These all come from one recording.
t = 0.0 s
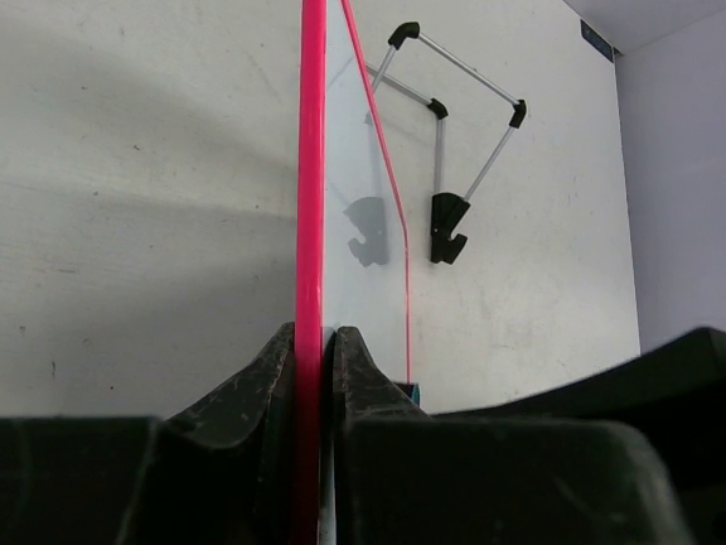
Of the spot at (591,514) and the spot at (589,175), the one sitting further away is the spot at (589,175).
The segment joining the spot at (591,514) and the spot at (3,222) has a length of 32.8 centimetres.
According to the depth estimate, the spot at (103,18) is 32.3 centimetres from the camera.
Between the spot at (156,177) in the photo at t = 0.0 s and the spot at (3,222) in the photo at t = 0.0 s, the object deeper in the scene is the spot at (156,177) in the photo at t = 0.0 s.
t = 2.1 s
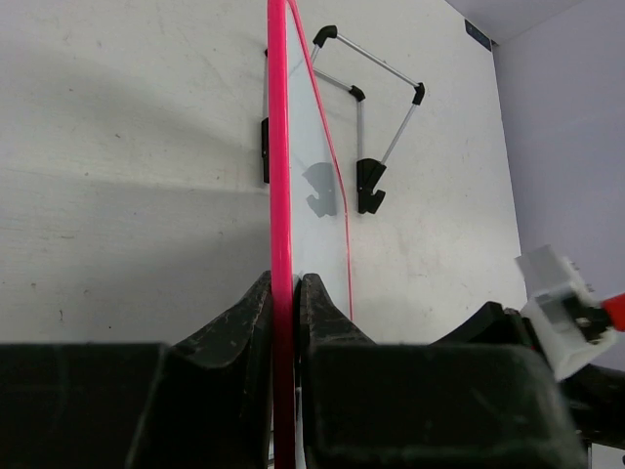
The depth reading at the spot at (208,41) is 39.2 centimetres.
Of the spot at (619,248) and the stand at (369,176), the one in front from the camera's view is the stand at (369,176).
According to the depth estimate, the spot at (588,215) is 73.3 centimetres from the camera.
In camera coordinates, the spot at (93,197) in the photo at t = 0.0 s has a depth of 30.3 centimetres.
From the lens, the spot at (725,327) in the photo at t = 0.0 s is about 74.5 centimetres away.
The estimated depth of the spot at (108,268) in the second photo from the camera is 30.2 centimetres.
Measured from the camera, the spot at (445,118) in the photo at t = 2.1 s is 67.4 centimetres away.
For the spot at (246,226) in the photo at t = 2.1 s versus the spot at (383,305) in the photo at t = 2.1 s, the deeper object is the spot at (383,305) in the photo at t = 2.1 s.
